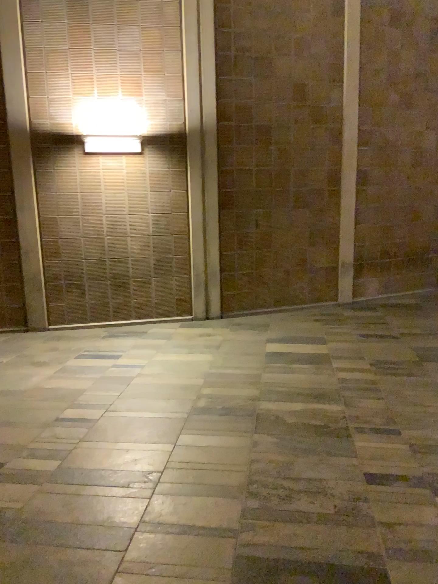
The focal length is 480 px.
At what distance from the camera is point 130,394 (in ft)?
12.0

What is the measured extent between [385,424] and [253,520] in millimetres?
1265

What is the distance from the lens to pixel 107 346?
485cm

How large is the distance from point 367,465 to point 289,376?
1.39 meters

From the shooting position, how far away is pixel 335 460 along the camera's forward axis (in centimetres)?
265

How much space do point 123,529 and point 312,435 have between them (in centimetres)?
129

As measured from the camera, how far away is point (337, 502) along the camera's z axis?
90.4 inches

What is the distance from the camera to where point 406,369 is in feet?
13.2

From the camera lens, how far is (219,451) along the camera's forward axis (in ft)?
9.16

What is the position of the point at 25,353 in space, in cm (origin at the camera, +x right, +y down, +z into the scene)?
(-185, 65, 465)

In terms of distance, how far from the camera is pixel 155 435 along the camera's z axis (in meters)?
3.00

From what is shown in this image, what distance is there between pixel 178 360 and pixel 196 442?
156cm

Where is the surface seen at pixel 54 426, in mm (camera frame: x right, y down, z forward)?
(-1061, 917, 3148)

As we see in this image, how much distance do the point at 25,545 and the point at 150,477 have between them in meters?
0.68

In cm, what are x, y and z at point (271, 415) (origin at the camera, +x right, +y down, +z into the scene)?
(36, 87, 325)

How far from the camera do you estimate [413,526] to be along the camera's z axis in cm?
212

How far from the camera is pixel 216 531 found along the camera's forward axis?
211 centimetres
